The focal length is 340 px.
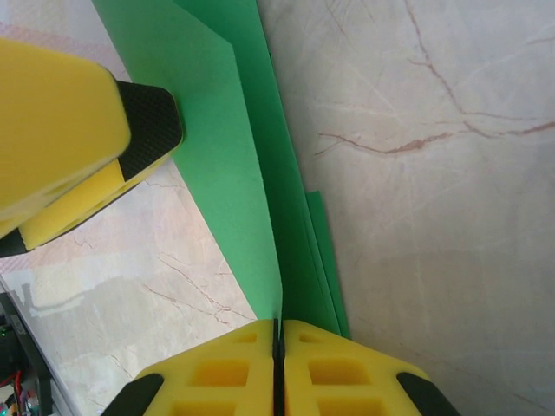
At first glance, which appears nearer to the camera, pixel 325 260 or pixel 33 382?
pixel 325 260

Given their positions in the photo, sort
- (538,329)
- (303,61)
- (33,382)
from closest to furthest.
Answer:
(538,329) < (303,61) < (33,382)

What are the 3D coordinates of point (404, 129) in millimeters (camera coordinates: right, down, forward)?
(27, -16, 70)

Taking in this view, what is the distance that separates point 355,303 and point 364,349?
1.4cm

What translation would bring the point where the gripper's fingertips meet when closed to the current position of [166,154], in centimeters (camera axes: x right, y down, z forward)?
(-3.2, -5.1, 0.5)

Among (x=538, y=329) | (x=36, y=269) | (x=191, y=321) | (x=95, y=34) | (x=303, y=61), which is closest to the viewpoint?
(x=538, y=329)

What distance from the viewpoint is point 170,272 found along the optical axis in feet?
0.469

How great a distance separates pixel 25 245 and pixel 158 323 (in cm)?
7.3

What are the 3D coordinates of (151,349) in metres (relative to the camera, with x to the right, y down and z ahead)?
(-0.060, 0.069, 0.166)

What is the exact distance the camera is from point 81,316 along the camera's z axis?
237 mm

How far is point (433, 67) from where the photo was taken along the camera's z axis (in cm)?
6.5

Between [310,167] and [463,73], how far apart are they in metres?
0.039

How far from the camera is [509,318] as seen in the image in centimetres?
6.1

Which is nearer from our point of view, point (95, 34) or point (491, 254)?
point (491, 254)

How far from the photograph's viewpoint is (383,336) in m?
0.079

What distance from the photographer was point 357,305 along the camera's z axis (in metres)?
0.083

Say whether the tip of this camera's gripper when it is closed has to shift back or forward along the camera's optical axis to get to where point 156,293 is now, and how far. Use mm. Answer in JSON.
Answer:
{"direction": "forward", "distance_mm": 61}

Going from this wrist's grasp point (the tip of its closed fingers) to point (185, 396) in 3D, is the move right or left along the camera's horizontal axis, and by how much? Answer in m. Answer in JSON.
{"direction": "left", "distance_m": 0.016}

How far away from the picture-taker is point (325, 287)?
0.276ft

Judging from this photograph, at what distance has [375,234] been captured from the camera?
77mm

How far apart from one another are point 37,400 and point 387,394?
412 mm

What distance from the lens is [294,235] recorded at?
8.6 centimetres

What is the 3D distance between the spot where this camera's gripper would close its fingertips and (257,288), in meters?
0.015

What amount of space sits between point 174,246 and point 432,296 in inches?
3.93

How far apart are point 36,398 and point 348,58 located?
16.83 inches

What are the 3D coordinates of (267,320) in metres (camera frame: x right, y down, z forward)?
(-0.002, 0.029, 0.088)

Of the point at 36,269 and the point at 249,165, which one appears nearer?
the point at 249,165
